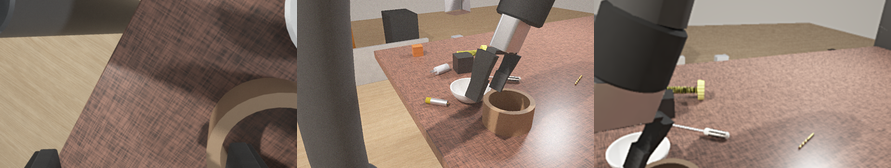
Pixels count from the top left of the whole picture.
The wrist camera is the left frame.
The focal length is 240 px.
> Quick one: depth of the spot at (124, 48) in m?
The depth is 0.217 metres.
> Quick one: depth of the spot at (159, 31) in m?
The depth is 0.205 metres.
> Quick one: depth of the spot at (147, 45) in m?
The depth is 0.210 metres.
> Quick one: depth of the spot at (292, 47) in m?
The depth is 0.179 metres.
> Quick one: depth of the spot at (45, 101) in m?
The depth is 1.068 metres.
